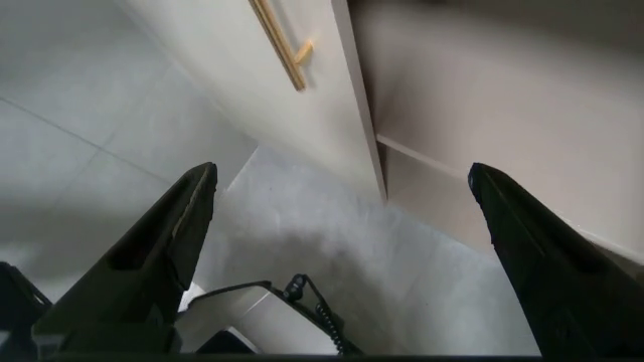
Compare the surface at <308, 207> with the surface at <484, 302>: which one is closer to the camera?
the surface at <484, 302>
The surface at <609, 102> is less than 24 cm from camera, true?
nope
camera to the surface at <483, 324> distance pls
64.1 cm
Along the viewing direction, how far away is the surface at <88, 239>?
61.4 cm
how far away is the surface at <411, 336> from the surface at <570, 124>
49.5 cm
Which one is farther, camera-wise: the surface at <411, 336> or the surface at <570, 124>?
the surface at <411, 336>
